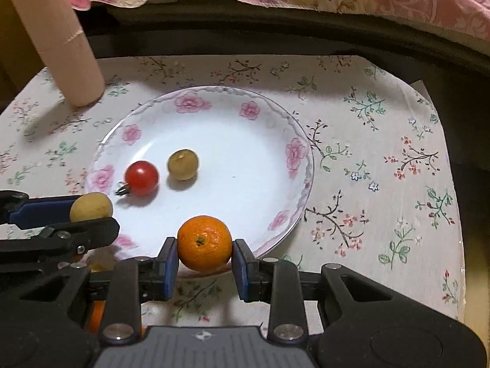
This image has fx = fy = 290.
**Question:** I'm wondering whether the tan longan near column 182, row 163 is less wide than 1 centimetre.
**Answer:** no

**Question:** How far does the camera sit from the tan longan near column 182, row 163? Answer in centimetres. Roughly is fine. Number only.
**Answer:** 22

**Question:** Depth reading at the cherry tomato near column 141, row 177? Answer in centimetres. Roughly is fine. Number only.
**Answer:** 22

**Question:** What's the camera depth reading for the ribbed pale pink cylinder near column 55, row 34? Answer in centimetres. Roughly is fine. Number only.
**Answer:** 25

